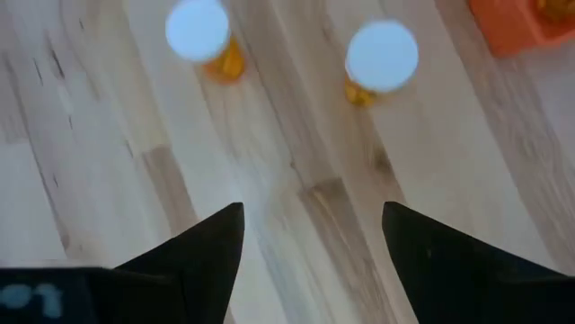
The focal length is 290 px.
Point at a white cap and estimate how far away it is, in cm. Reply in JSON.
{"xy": [382, 58], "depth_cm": 18.7}
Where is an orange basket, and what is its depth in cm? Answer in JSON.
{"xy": [517, 30], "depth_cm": 20.1}
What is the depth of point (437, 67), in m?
0.248
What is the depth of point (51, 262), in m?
0.267
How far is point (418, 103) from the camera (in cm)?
24.8
